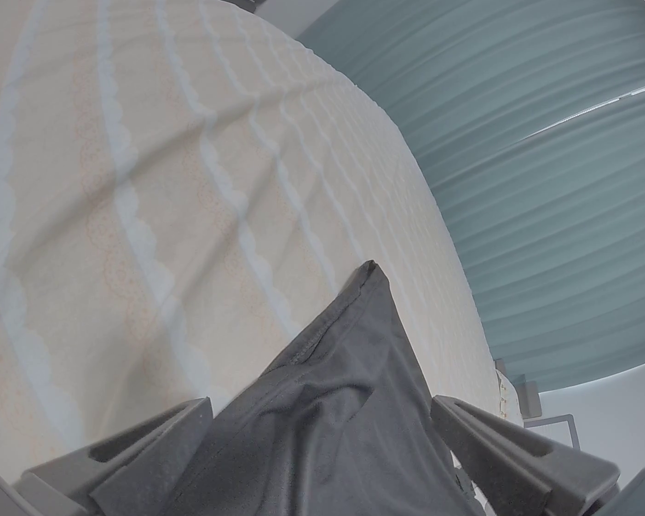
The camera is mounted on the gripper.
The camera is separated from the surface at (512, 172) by 114 cm.
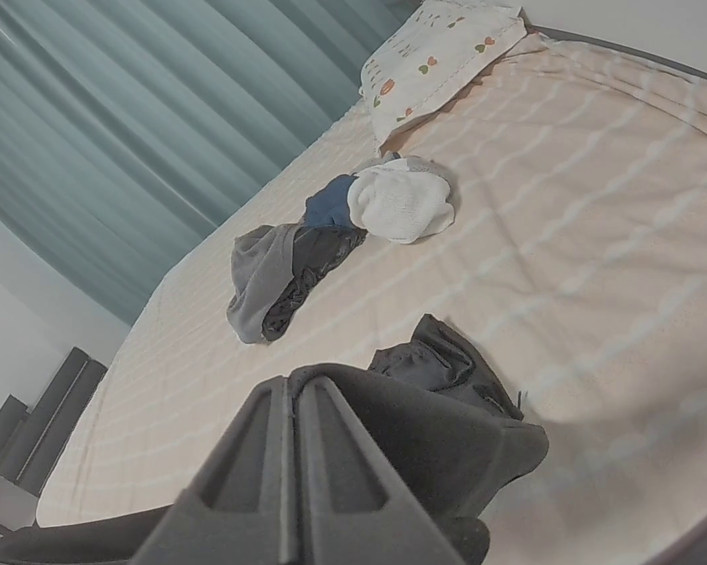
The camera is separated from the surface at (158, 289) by 175 cm.
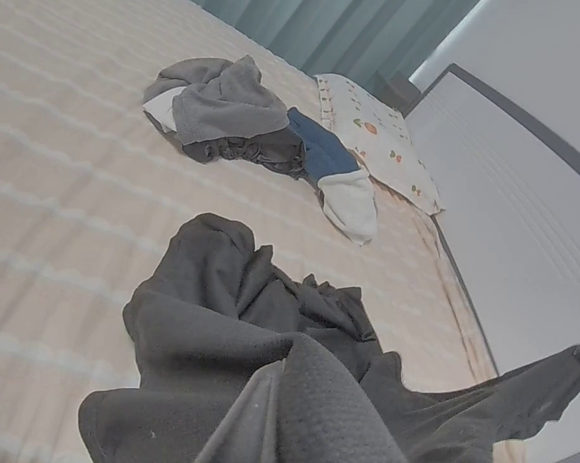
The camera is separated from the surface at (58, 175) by 33 cm.
